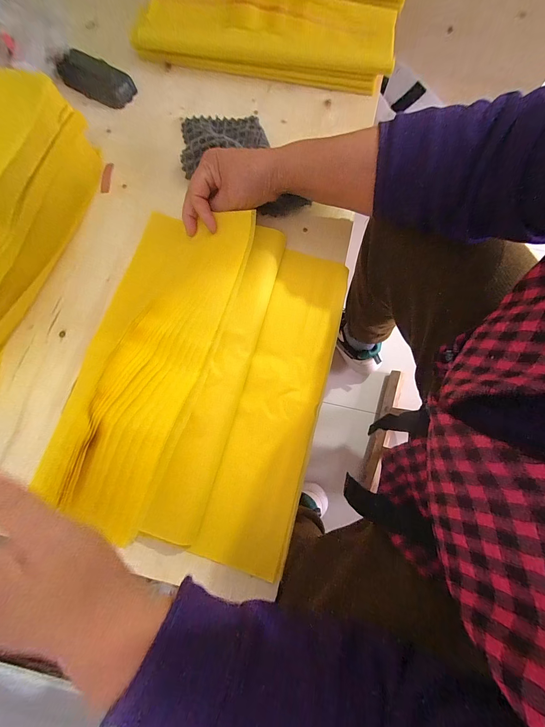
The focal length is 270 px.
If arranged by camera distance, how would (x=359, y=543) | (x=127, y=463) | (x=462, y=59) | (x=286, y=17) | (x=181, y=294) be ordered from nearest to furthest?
1. (x=127, y=463)
2. (x=181, y=294)
3. (x=359, y=543)
4. (x=286, y=17)
5. (x=462, y=59)

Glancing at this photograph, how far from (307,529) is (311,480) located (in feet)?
0.679

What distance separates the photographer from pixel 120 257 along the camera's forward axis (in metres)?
0.352

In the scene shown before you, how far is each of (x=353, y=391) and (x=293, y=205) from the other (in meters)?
0.513

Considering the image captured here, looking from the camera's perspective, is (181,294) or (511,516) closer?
(511,516)

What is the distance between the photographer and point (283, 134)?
40.4 centimetres

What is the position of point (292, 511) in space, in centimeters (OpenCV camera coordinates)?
(2.0, 15.5, 28.3)

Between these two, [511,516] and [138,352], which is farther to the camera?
[138,352]

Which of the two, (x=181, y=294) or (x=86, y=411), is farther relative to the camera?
(x=181, y=294)

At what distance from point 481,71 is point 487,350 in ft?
2.580

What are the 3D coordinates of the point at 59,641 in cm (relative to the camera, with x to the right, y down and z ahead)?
(-11.6, 15.1, 14.7)

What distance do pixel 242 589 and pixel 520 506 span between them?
9.94 inches

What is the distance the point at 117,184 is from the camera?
1.233 ft

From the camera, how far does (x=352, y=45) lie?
39.6cm

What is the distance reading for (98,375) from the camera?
27.1 centimetres

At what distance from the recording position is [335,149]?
27.6 cm

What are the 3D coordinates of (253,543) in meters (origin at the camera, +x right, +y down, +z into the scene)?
(-0.019, 0.181, 0.272)

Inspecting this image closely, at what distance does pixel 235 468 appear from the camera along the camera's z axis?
0.956 feet

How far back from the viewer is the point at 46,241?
336 mm

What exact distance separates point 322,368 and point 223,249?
0.182 metres

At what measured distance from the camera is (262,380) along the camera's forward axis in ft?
1.030

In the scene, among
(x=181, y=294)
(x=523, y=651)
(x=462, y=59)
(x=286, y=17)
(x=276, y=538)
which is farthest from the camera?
(x=462, y=59)

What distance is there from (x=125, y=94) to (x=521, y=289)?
0.568m
